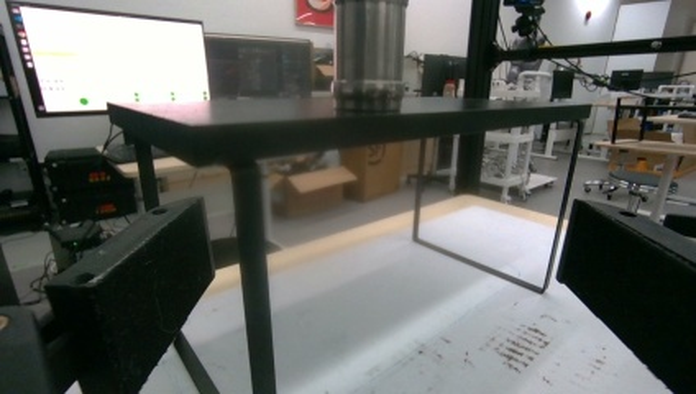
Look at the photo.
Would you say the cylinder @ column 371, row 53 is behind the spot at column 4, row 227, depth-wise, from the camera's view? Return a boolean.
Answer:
False
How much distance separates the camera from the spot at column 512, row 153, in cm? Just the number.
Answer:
278.7
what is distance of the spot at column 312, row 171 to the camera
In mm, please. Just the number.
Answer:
2538
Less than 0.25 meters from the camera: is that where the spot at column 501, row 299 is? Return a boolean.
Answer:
False
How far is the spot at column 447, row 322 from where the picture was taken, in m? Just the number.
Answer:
0.366
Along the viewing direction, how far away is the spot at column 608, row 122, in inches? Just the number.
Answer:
182.4
